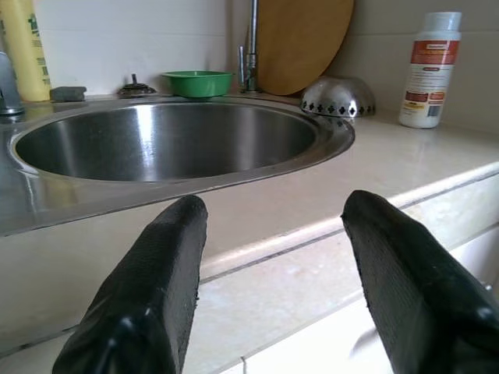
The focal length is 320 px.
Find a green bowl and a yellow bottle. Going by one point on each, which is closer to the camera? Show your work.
Green bowl: pixel (198, 83), depth ≈ 58.9 cm
Yellow bottle: pixel (19, 27), depth ≈ 48.3 cm
Compare the depths: 48.3 < 58.9
Answer: yellow bottle
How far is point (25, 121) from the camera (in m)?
0.42
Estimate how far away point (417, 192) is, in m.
0.22
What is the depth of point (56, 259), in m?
0.14
